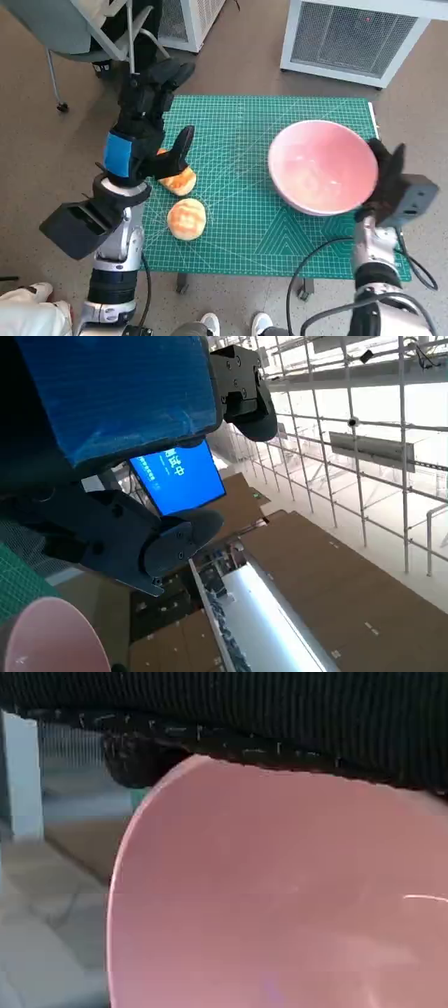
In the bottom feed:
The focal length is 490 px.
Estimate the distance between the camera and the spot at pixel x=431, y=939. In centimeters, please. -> 14.6 cm
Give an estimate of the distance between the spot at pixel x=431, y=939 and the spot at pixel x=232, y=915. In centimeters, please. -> 6.0 cm
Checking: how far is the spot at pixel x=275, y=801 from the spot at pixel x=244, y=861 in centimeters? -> 2.6 cm
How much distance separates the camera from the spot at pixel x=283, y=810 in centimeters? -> 13.4 cm
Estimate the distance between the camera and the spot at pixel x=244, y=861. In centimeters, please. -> 15.0 cm
